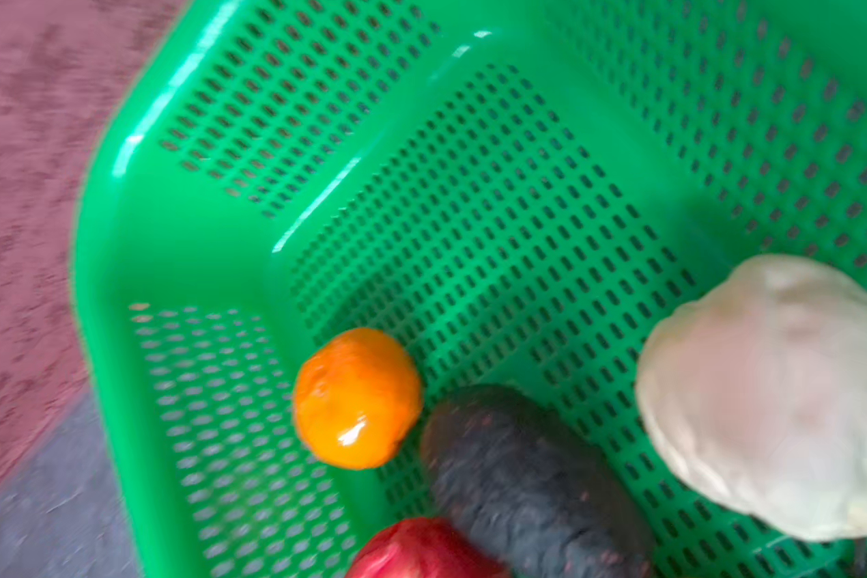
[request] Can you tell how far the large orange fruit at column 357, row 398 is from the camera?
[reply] The depth is 19.7cm.
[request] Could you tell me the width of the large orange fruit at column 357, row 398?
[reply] Around 5.9cm, I'd say.
